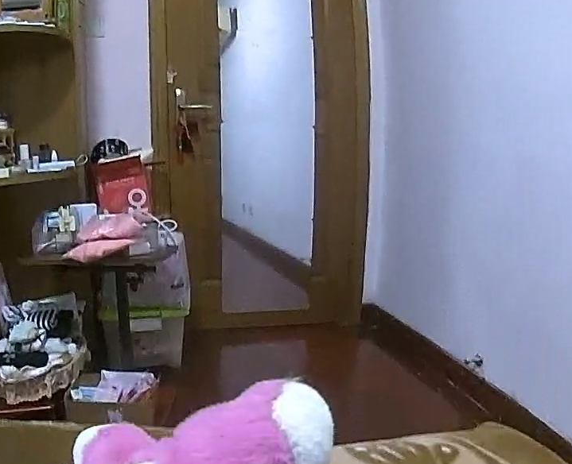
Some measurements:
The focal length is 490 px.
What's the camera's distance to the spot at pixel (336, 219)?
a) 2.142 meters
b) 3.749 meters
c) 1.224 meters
a) 2.142 meters

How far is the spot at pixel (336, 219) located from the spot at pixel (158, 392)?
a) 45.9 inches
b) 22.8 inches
a) 45.9 inches

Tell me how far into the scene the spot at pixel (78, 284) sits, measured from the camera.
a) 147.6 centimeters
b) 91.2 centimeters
a) 147.6 centimeters

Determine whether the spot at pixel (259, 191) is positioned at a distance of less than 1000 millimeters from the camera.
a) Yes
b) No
b) No

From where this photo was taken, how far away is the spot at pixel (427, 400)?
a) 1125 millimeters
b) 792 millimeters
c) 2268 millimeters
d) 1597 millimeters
d) 1597 millimeters

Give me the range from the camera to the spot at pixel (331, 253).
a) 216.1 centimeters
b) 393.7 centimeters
a) 216.1 centimeters

